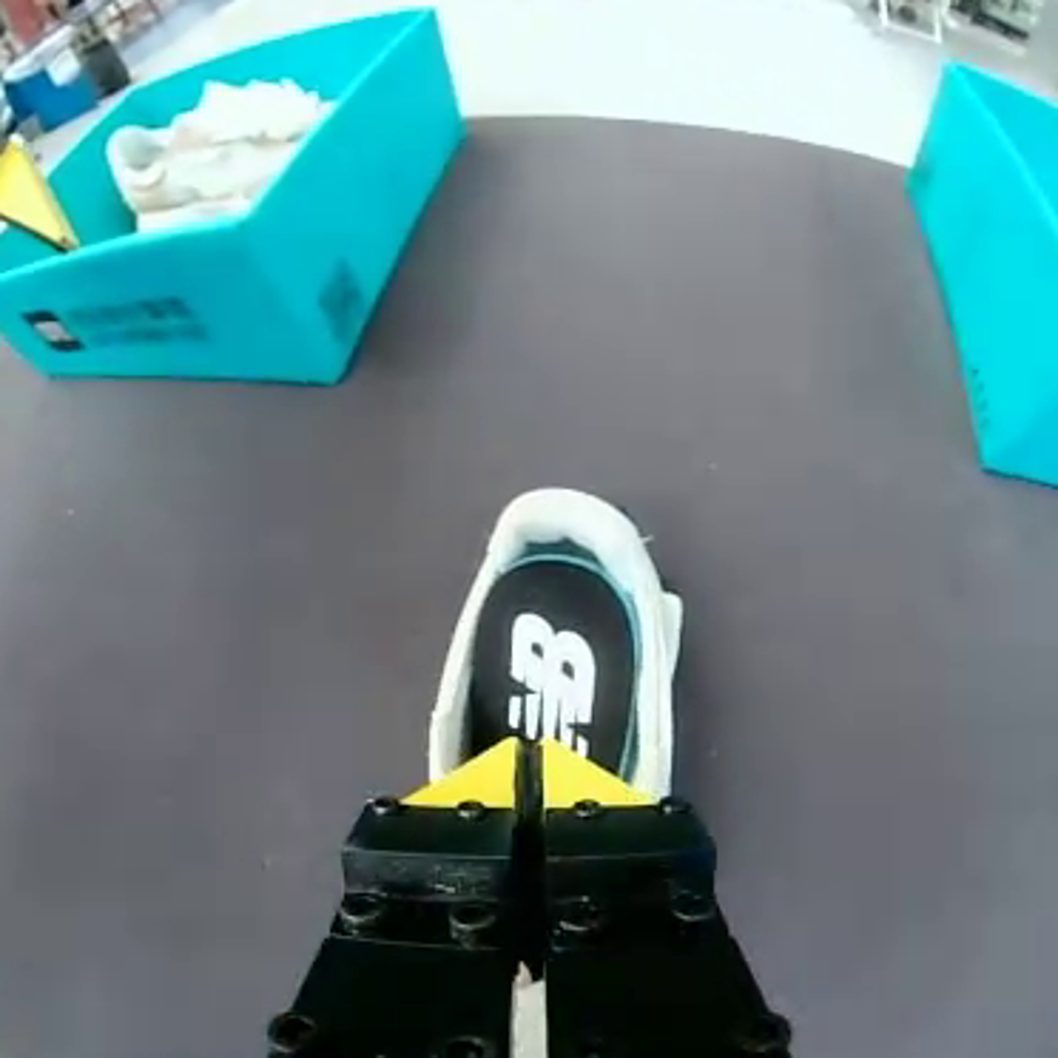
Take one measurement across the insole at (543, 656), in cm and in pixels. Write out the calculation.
True size: about 5.5 cm
Edges: (473, 652), (632, 663)
Apparent size = sqrt((632 - 473)^2 + (663 - 652)^2) = 159 px
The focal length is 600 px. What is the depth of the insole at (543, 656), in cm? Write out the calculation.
Distance = focal length * true size / apparent size = 600 * 5.5 / 159 = 20.8 cm
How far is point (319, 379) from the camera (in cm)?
36.1
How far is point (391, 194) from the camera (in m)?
0.365
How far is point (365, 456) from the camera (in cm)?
34.0
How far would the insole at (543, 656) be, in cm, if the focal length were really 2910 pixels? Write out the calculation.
Distance = focal length * true size / apparent size = 2910 * 5.5 / 159 = 100.7 cm
